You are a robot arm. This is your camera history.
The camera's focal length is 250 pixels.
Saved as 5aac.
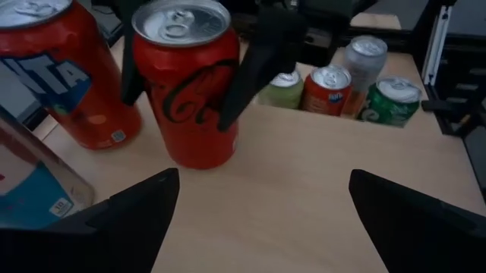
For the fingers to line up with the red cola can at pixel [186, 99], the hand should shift 0.045 m to the left.
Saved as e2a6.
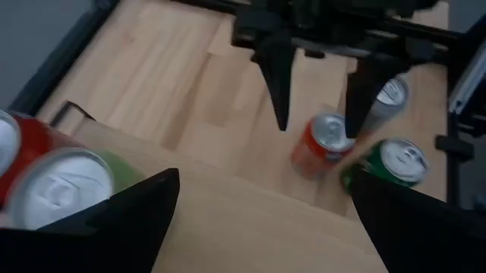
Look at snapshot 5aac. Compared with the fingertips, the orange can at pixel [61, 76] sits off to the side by 0.134 m to the left.
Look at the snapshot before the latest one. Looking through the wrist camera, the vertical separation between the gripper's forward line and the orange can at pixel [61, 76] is 0.039 m up.
